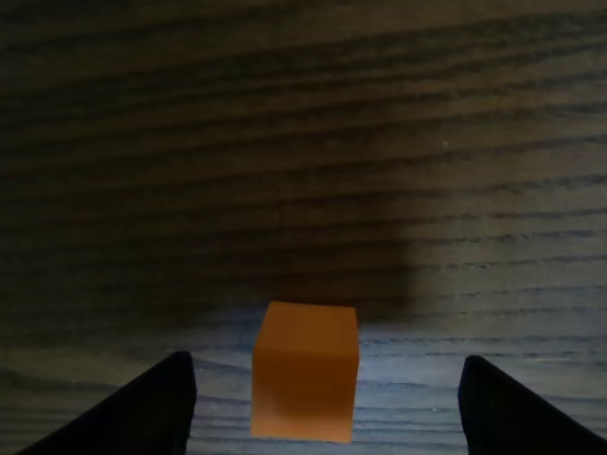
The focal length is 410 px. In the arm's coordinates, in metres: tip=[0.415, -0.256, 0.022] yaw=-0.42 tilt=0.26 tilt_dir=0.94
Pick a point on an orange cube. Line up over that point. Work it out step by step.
Orange cube: at (307, 343)
Where the gripper would land: (323, 380)
Error right in the image ≈ -0.004 m
Error up in the image ≈ 0.007 m
Image right, in the arm's axes = (cos(yaw), sin(yaw)) = (cos(-0.42), sin(-0.42)) = (0.913, -0.408)
Image up, in the arm's axes = (-sin(yaw), cos(yaw)) = (0.408, 0.913)
Move = error right × image right + error up × image up = -0.004 × (0.913, -0.408) + 0.007 × (0.408, 0.913) = (-0.001, 0.008) m
New position = tip + move = (0.415, -0.256) + (-0.001, 0.008) = (0.414, -0.248) m
Distance to move = √((-0.001)² + 0.008²) = 0.008 m
Already lined up (within 0.02 m)? 0.008 < 0.02, so yes
